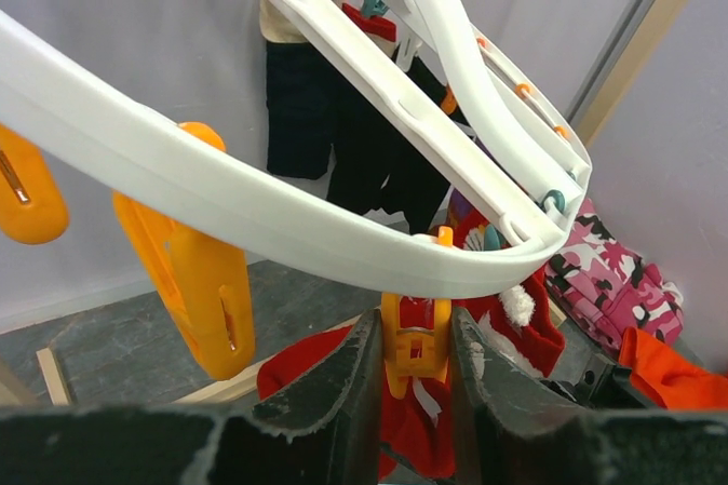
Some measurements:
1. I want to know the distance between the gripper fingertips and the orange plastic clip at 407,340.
Roughly 0.8 in
